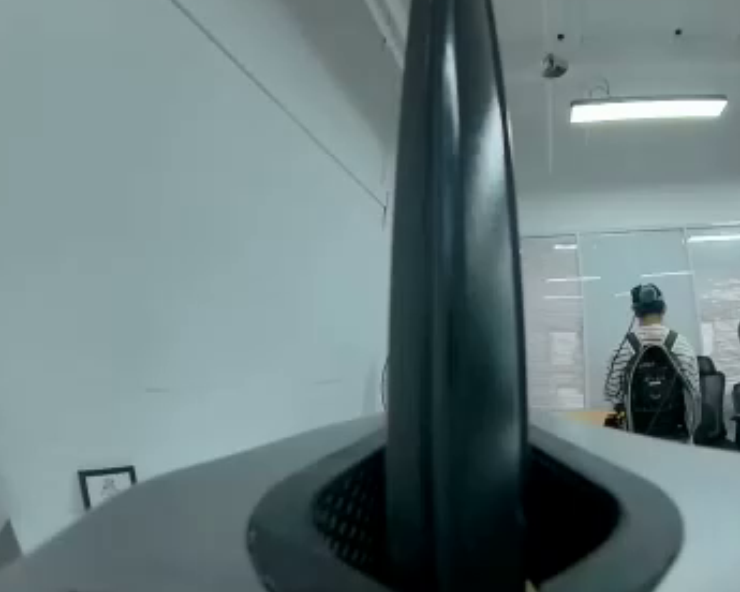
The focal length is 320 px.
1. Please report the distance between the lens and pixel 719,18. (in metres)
1.03
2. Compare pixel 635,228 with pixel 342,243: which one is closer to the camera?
pixel 342,243
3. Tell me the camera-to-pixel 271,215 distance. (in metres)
1.26
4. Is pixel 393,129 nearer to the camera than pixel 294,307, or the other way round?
pixel 294,307
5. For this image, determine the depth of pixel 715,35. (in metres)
1.18
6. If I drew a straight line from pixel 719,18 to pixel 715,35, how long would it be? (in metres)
0.19
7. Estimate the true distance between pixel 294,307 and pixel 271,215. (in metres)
0.39
